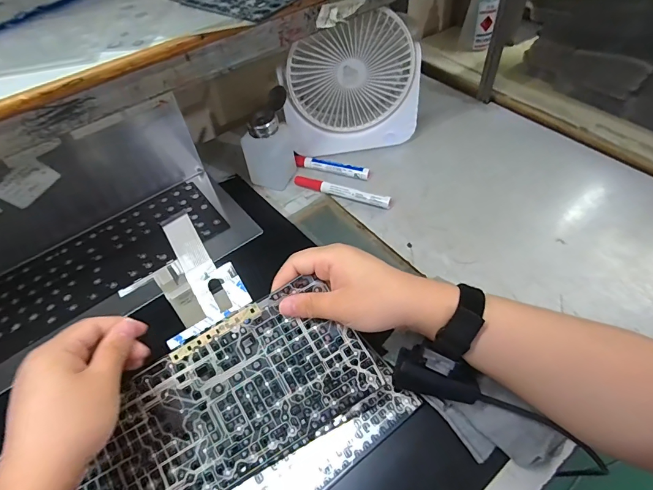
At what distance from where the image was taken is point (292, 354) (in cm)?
33.4

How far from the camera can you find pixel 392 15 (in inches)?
17.45

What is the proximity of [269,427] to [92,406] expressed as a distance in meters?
0.136

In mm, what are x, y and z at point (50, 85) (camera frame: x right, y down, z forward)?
(-188, -109, 256)

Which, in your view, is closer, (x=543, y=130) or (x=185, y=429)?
(x=185, y=429)

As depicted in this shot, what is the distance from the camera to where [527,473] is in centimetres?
30.2

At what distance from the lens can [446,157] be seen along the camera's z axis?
0.551 m

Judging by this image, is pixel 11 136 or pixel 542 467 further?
pixel 542 467

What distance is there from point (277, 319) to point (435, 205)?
274 mm

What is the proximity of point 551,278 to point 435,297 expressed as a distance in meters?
0.191

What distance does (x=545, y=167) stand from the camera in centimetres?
52.9

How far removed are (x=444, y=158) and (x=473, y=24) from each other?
38.9 cm

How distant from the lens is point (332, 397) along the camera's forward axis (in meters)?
0.325

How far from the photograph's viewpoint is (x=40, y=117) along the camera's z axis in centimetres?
26.5

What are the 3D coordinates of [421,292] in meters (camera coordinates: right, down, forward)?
(0.080, 0.040, 0.317)

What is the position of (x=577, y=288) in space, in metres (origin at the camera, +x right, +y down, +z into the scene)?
(0.273, 0.047, 0.409)

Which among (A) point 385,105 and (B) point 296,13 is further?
(A) point 385,105

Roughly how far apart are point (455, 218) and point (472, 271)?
0.079m

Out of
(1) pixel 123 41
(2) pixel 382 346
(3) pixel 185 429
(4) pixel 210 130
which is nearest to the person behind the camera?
(1) pixel 123 41

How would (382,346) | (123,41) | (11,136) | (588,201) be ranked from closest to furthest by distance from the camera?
(11,136) < (123,41) < (382,346) < (588,201)

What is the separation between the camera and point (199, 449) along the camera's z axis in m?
0.317

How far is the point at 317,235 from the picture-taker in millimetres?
481

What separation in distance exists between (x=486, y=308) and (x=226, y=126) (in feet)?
1.852
